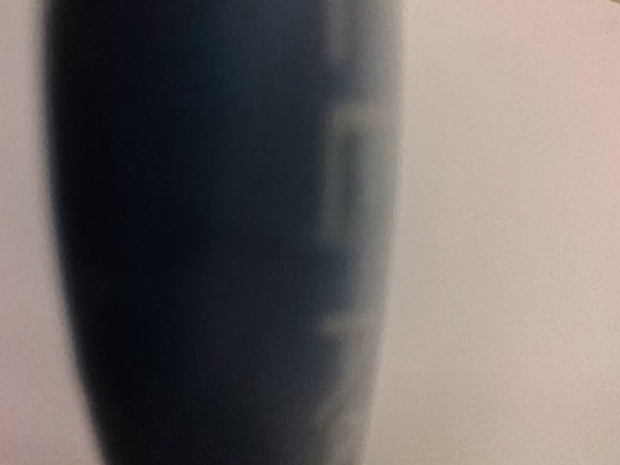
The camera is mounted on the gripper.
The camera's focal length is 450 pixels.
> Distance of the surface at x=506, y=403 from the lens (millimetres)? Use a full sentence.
The surface at x=506, y=403 sits 498 millimetres from the camera.
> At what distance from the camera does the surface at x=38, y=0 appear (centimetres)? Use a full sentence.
The estimated depth of the surface at x=38, y=0 from the camera is 46.3 centimetres.
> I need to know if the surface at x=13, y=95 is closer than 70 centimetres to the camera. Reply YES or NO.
YES
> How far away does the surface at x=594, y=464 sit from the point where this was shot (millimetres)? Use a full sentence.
The surface at x=594, y=464 lies at roughly 507 millimetres from the camera.
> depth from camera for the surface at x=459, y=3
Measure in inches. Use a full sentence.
The surface at x=459, y=3 lies at roughly 18.4 inches from the camera.
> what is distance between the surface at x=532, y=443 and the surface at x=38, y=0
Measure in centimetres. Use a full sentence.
As the crow flies, the surface at x=532, y=443 to the surface at x=38, y=0 is 88.9 centimetres.
